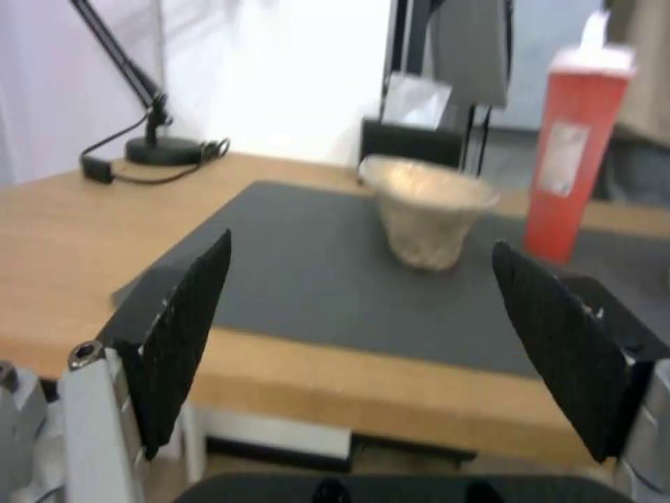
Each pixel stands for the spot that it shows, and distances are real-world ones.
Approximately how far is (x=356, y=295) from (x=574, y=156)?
0.29 meters

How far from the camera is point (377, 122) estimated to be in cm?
66.8

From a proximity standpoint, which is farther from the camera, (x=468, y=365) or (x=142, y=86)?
(x=142, y=86)

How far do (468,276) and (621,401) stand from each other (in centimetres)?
31.1

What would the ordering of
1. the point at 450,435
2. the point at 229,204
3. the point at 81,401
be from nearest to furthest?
the point at 81,401
the point at 450,435
the point at 229,204

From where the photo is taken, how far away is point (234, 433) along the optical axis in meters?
1.12

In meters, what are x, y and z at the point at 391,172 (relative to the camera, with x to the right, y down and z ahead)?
(0.079, -0.084, 0.469)

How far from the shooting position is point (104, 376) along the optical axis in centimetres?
6.8

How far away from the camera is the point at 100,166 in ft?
1.69

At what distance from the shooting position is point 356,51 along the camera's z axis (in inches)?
30.65

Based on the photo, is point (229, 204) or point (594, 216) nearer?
point (229, 204)

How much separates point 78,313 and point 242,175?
0.43 m

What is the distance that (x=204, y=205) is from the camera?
483 mm

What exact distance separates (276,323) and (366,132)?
1.524 feet

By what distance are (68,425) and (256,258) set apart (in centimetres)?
29.9

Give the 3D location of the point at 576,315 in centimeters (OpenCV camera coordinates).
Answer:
(5.9, 1.1, 8.1)

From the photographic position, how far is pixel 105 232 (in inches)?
14.80

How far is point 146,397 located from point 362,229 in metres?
0.39

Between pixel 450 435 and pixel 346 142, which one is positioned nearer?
pixel 450 435

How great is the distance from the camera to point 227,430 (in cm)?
111.8

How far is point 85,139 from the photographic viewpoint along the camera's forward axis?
34.53 inches

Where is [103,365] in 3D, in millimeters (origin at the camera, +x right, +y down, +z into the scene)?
(-49, 18, 70)

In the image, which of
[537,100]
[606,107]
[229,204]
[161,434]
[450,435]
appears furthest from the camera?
[537,100]
